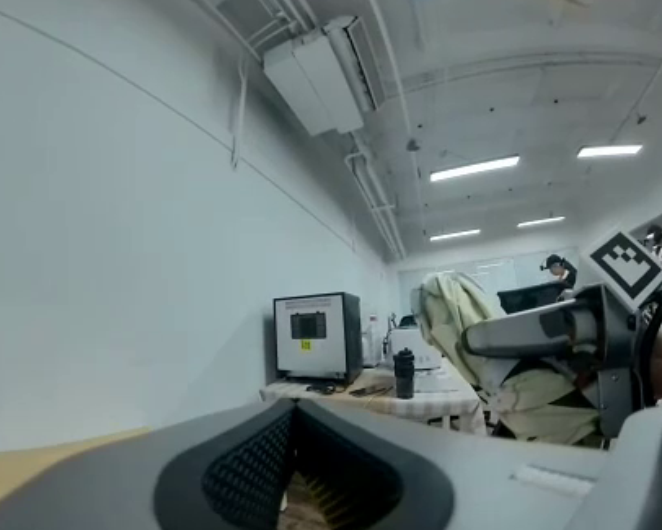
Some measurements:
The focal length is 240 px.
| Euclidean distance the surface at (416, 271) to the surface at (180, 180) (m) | 6.13 |
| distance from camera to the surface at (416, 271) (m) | 6.33 |
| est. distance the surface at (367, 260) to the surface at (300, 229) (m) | 2.59 |
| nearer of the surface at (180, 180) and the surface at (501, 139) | surface at (180, 180) |
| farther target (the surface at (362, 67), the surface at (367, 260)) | surface at (367, 260) |
